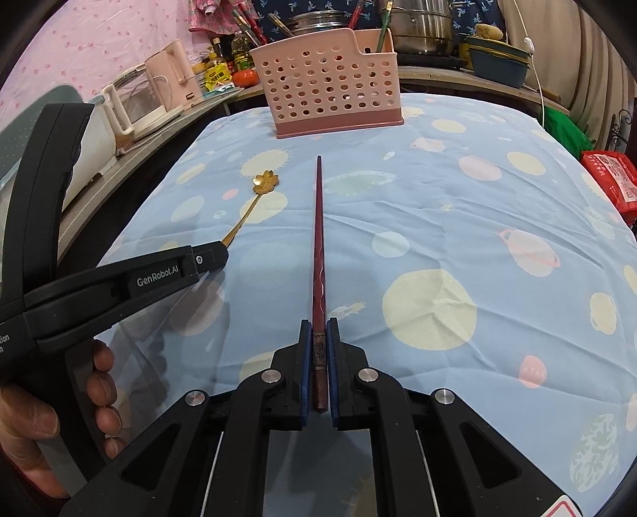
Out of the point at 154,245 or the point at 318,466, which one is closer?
the point at 318,466

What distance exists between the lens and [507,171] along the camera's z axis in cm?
18.3

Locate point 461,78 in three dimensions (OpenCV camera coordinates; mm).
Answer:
(376, -503, 428)

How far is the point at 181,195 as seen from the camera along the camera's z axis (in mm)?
279

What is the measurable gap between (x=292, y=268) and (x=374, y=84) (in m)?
0.27

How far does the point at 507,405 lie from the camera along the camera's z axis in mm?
79

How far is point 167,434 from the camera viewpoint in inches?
1.74

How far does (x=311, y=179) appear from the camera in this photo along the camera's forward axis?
0.23m

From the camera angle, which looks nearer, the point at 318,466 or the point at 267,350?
the point at 318,466

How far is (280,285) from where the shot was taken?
0.15 metres

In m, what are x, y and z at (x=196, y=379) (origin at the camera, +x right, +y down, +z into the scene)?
(-0.073, 0.066, 0.122)

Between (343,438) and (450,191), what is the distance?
0.19 metres

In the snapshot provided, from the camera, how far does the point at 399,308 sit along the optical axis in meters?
0.13

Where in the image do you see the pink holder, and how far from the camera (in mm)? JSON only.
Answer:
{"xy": [331, 86], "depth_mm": 253}

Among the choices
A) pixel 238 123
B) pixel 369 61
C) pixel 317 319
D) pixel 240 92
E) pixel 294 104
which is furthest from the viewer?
pixel 240 92

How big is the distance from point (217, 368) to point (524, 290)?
0.625ft

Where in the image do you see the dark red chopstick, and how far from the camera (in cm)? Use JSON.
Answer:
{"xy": [319, 255], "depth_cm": 15.7}

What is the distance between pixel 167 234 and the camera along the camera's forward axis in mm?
227

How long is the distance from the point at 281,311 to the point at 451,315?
0.315 feet
